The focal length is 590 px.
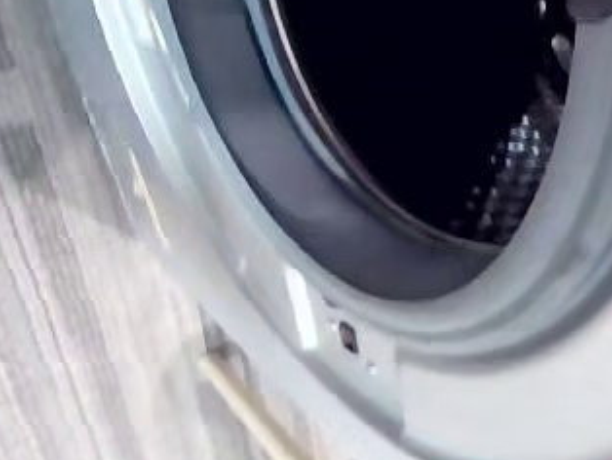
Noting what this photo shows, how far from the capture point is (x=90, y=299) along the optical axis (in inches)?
32.02

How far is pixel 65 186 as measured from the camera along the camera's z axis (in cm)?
73.1

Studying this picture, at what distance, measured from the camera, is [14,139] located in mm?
681

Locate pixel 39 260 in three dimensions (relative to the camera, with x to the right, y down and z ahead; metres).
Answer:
(-0.287, 0.028, 0.759)

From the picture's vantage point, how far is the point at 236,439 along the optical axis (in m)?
1.008

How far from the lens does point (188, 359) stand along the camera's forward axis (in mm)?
910

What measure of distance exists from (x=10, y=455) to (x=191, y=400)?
211 millimetres

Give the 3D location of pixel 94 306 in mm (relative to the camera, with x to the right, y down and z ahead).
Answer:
(-248, 88, 820)

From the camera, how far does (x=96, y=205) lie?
76.4 centimetres

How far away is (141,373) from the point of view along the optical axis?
88.7 cm

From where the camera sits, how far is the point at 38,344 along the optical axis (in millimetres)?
804

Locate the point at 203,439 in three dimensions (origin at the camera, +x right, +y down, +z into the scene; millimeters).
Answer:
(-140, 306, 979)

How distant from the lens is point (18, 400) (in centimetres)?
83.1
